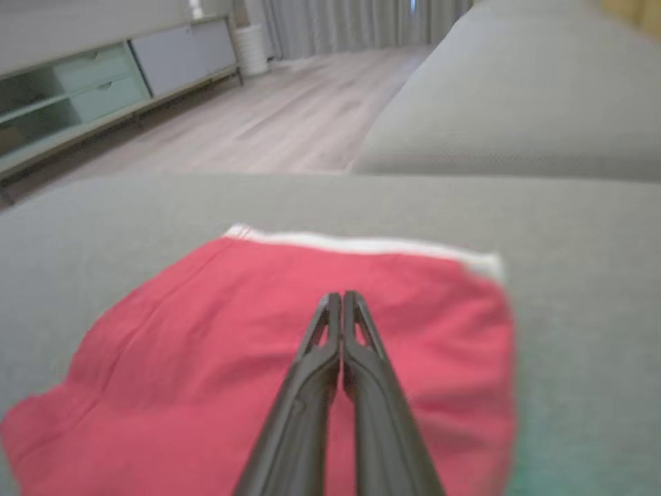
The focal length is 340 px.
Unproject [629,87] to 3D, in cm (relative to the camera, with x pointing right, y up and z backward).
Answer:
(40.4, 21.8, -45.1)

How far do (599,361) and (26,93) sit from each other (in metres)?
2.360

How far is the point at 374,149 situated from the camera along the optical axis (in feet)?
1.634

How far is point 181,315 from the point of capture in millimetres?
145

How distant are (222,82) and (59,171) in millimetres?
1726

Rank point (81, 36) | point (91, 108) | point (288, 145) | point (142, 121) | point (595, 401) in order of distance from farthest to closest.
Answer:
1. point (142, 121)
2. point (81, 36)
3. point (91, 108)
4. point (288, 145)
5. point (595, 401)

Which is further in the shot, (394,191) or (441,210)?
(394,191)

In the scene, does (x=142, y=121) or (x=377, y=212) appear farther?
(x=142, y=121)

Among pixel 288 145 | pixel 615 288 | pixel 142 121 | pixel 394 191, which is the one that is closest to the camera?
pixel 615 288

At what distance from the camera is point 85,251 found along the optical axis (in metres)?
0.289

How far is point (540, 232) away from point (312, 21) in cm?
380.6

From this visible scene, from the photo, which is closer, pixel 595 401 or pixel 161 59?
pixel 595 401

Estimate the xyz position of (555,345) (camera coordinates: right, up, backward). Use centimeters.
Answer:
(9.8, -4.2, -14.2)

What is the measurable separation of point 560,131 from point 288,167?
106.7 cm

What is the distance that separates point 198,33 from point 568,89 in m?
2.560

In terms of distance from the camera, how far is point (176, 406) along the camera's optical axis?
0.125 m

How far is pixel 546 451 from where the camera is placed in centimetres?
11.0

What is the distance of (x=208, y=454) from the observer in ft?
0.362

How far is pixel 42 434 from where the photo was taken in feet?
0.398

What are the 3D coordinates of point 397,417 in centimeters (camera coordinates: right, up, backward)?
(1.2, -3.2, -6.1)

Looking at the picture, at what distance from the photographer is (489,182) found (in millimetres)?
287

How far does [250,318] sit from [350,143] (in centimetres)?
139.0

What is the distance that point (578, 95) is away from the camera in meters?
0.453
